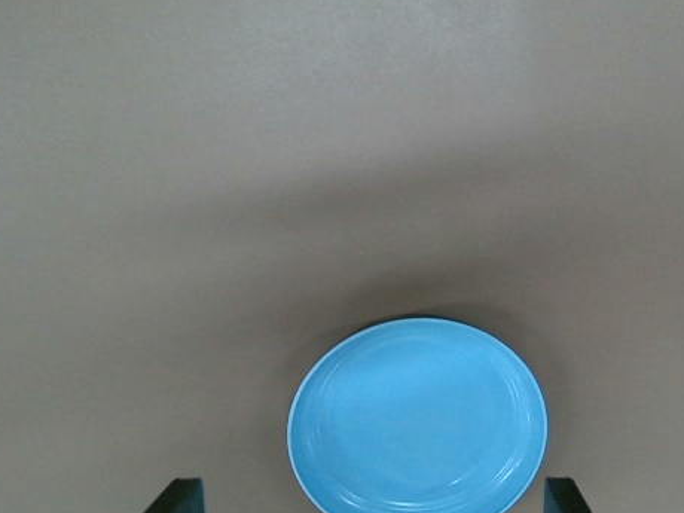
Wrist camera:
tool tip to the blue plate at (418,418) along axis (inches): 11
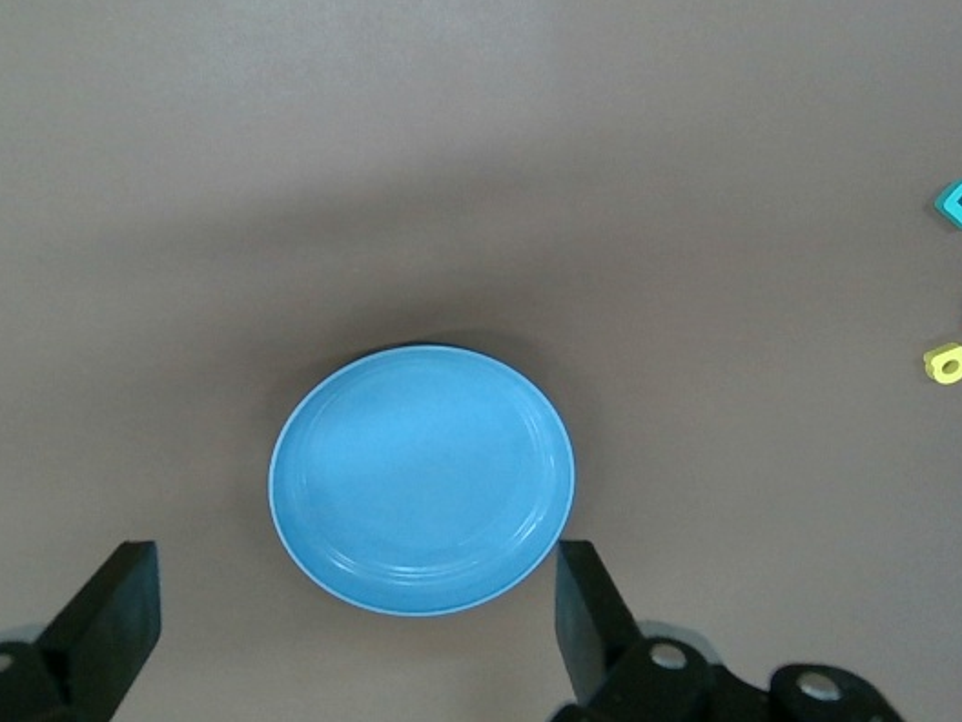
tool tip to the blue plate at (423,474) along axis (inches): 12
